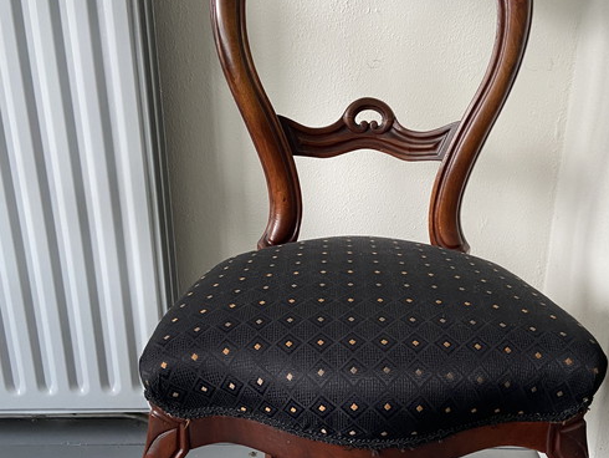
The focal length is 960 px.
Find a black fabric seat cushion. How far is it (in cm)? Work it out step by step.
Position in the image: (368, 345)
Edge pixels: (152, 337), (603, 356)
Span in pixels = sqrt((603 - 152)^2 + (356 - 337)^2) = 451 px
True span: about 43.8 cm
Distance from the camera = focal length * true span / span in pixels = 960 * 43.8 / 451 = 93.2 cm
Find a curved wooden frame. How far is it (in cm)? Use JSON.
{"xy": [443, 233], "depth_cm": 122.5}
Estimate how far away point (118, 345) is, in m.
1.453
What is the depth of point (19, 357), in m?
1.457
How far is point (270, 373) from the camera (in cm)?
90.9
